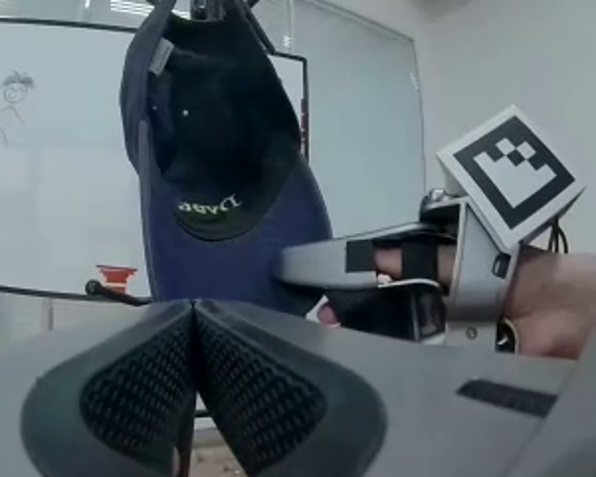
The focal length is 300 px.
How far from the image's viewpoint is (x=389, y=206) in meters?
1.978

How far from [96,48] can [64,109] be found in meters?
0.234

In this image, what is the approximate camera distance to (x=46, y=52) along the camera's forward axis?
22.31 inches

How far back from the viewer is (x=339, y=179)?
1.718 meters

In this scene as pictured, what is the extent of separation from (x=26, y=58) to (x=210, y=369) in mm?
1050

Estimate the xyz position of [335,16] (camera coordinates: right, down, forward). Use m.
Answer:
(0.326, -1.343, 1.597)

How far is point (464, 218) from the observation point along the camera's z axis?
0.516 ft

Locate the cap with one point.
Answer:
(210,151)

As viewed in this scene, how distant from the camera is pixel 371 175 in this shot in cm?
185.9

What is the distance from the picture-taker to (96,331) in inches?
2.96

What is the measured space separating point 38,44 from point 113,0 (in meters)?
0.602

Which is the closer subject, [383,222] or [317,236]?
[317,236]

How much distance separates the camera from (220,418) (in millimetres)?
100

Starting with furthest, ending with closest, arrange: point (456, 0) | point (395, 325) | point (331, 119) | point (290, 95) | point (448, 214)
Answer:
point (456, 0) → point (331, 119) → point (290, 95) → point (395, 325) → point (448, 214)

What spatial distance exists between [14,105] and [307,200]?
0.939 metres

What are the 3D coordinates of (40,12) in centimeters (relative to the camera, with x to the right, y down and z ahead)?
(-107.3, -95.0, 71.3)

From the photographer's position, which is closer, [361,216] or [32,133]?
[32,133]

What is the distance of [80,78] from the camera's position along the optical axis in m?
0.645
